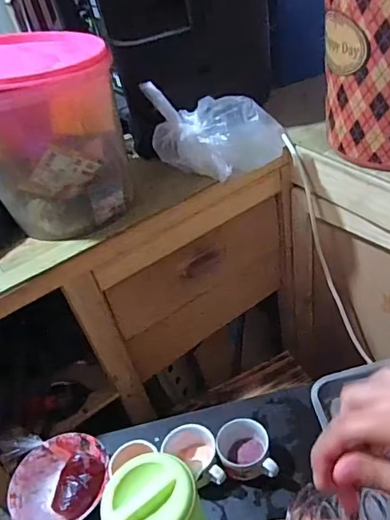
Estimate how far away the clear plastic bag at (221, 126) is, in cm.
80.1
